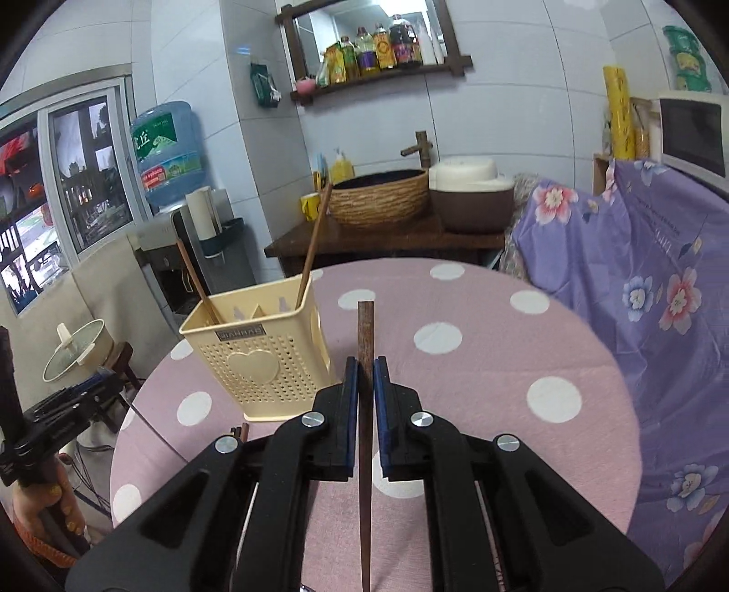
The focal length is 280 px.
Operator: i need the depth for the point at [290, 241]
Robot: 37.7 inches
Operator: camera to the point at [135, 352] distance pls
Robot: 33.3 inches
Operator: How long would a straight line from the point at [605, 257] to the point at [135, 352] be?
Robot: 64.8 inches
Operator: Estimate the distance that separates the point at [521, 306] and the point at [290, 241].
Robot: 30.9 inches
